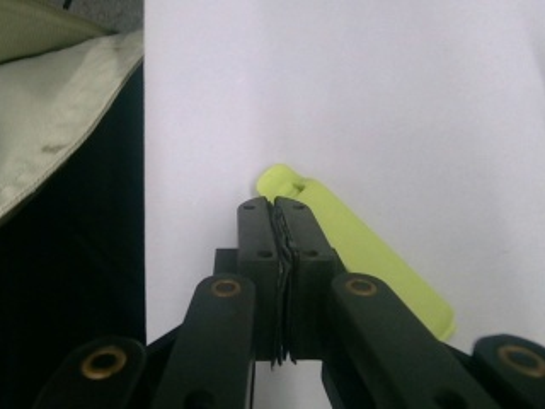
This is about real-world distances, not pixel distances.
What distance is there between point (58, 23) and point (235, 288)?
0.250 meters

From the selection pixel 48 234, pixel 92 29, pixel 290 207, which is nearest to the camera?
pixel 290 207

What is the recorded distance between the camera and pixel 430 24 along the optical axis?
133mm

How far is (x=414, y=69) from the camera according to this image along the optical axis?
0.129 metres

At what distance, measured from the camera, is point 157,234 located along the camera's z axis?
0.371 feet

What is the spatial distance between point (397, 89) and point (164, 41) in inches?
3.29

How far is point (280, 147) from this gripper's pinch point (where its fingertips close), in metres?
0.029

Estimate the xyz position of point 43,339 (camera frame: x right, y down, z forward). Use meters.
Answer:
(-0.110, 0.065, 0.166)

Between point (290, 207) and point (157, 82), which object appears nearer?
point (290, 207)

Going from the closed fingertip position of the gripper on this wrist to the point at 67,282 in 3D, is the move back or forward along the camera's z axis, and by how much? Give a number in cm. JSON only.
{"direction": "forward", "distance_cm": 7.6}

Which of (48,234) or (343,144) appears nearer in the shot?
(343,144)

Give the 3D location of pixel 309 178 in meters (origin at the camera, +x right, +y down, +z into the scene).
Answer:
(0.011, -0.008, 0.116)

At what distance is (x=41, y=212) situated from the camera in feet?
0.632

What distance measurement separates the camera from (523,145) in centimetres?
12.2

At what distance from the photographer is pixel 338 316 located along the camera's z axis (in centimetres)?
6.7

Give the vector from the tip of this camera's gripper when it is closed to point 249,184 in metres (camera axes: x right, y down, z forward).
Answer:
(-0.006, -0.015, 0.004)

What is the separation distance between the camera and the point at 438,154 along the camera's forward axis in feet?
0.398

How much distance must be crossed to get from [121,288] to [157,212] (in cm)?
11.3

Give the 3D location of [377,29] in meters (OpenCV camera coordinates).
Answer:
(0.036, -0.061, 0.133)

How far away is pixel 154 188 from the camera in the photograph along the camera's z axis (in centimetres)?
11.7

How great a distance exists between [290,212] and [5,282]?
0.154 metres

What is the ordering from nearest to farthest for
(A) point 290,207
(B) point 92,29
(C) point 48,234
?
1. (A) point 290,207
2. (C) point 48,234
3. (B) point 92,29

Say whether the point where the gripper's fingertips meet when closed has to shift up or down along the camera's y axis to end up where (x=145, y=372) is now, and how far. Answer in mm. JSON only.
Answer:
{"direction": "down", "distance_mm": 16}

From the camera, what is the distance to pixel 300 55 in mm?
130

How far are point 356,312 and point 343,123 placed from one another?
0.075 meters

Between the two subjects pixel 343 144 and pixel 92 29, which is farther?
pixel 92 29

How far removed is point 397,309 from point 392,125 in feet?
0.247
